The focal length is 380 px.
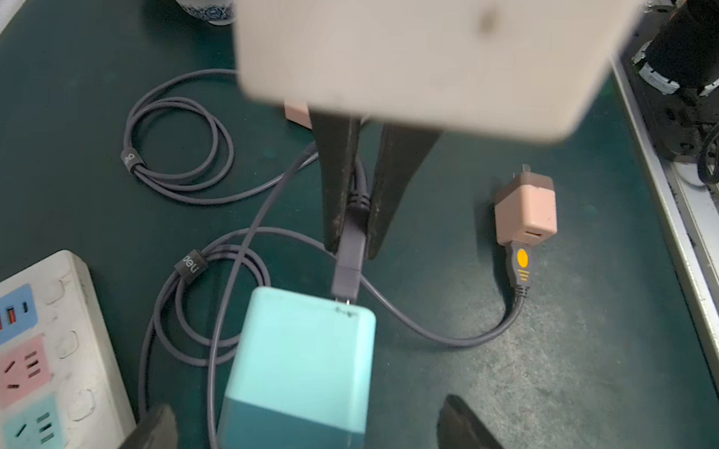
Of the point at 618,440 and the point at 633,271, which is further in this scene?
the point at 633,271

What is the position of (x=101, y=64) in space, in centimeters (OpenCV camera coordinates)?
(-30.5, -17.8, 39.3)

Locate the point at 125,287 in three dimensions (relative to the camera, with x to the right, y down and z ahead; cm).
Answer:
(-19.4, 4.9, 28.3)

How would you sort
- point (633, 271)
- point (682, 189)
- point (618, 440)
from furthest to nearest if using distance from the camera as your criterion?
point (682, 189)
point (633, 271)
point (618, 440)

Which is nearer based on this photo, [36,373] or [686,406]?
[36,373]

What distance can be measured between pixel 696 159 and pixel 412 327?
0.291 metres

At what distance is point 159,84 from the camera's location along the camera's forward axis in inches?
15.18

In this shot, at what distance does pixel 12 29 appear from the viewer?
0.408 metres

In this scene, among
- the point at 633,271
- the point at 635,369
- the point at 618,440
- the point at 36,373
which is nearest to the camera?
the point at 36,373

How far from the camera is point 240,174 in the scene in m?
0.342

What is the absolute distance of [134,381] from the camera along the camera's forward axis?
0.836ft

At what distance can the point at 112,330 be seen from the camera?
0.268 meters

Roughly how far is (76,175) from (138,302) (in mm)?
149

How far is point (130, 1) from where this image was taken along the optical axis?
447mm

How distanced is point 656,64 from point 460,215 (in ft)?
0.790

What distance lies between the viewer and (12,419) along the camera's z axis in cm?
21.0

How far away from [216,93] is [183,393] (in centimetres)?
28.1

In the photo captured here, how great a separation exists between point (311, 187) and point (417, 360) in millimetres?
160

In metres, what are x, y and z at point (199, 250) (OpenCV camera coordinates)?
(-0.137, 0.021, 0.302)

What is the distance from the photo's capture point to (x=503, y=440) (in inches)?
10.61

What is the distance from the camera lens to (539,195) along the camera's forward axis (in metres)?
0.309

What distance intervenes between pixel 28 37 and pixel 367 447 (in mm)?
573
